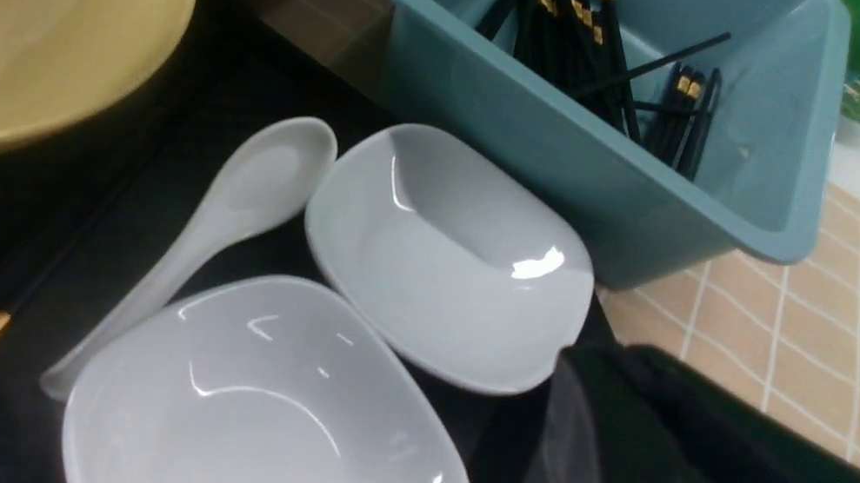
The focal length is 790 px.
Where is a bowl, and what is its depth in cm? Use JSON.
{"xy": [250, 398], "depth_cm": 30.2}
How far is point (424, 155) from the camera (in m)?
0.391
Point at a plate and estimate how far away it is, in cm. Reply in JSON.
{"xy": [450, 256], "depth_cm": 38.4}
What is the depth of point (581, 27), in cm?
54.7
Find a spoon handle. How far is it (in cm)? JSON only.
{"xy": [188, 254], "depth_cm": 33.1}
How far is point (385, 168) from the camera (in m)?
0.381
